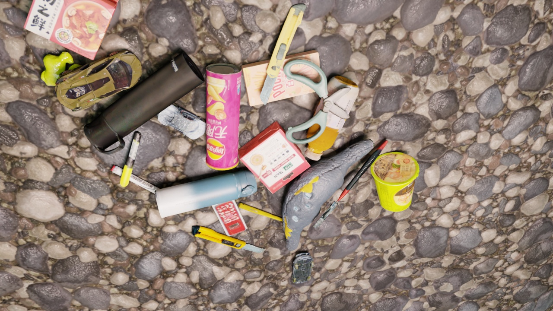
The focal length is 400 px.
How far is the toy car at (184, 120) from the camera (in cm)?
81.5
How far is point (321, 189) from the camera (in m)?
0.900
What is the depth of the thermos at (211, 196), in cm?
88.4
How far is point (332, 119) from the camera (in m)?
0.830
